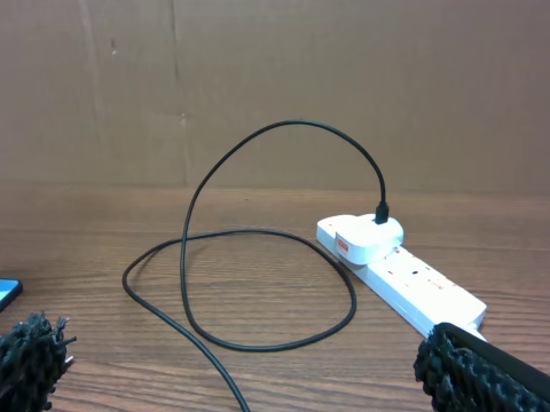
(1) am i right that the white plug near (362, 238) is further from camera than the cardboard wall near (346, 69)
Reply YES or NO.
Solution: NO.
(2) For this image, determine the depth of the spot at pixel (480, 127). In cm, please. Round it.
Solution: Maybe 58 cm.
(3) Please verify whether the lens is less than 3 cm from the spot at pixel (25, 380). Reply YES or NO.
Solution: NO.
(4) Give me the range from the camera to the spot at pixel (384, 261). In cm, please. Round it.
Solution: Looks like 40 cm.
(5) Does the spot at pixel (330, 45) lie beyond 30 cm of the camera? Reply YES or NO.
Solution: YES.
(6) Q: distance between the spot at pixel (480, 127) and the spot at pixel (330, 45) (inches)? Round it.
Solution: My estimate is 10 in.
